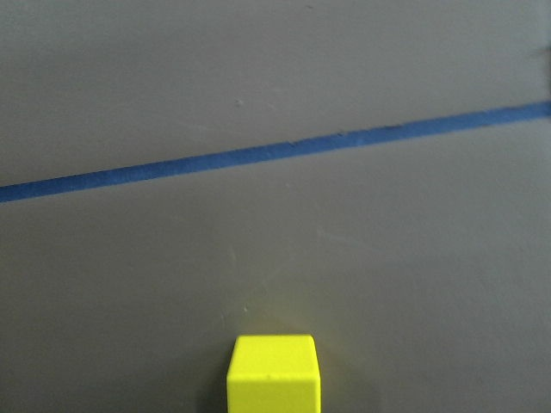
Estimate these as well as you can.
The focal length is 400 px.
camera to the spot at x=330, y=331 distance pls
Answer in cm. No need to be exact. Reply in plain English.
Answer: Along the camera's viewing axis, the spot at x=330, y=331 is 26 cm out.
Estimate the distance that separates the spot at x=51, y=70 and the spot at x=356, y=377. Answer in cm. No need to be exact. Reply in plain English.
Answer: The Euclidean distance from the spot at x=51, y=70 to the spot at x=356, y=377 measures 28 cm.
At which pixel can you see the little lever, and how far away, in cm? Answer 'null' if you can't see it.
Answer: null
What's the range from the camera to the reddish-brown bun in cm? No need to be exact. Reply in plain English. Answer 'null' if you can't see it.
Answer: null
Please give distance of the spot at x=536, y=108 from the yellow block near x=274, y=372. Answer in cm. No need to be exact. Reply in plain English. Answer 'null' if you can't see it.
Answer: A straight line from the spot at x=536, y=108 to the yellow block near x=274, y=372 would be 22 cm long.
